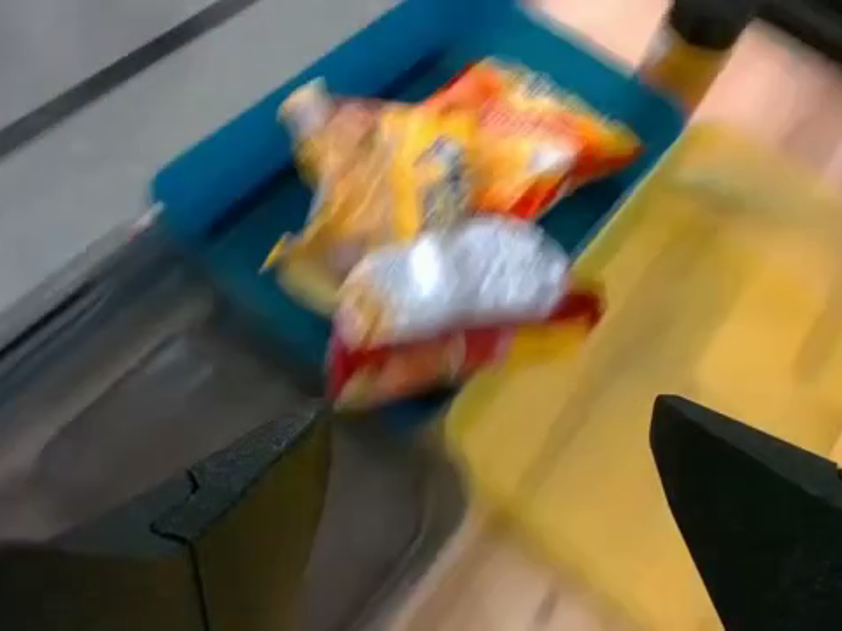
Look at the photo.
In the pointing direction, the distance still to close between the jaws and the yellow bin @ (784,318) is 24.2 cm.
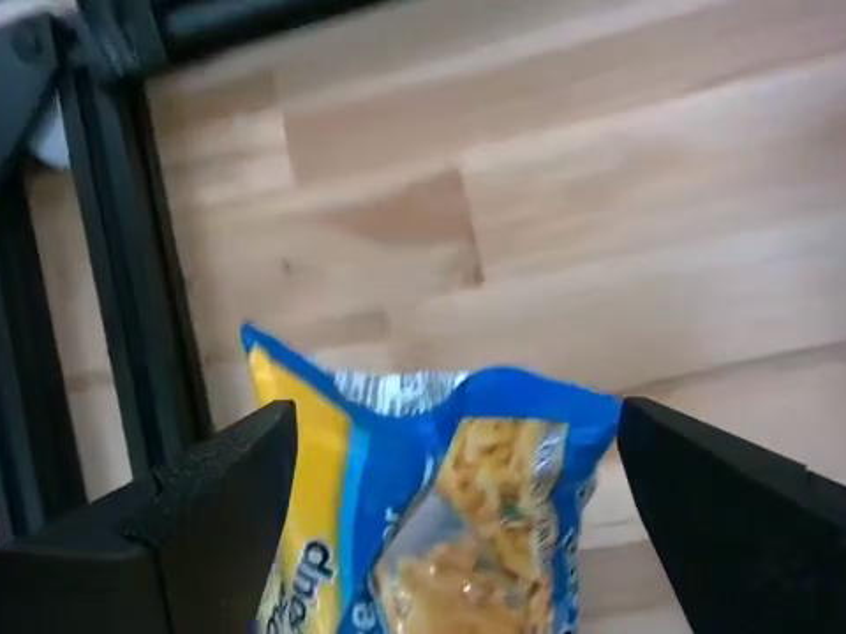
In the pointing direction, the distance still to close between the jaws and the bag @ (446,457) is 1.1 cm.
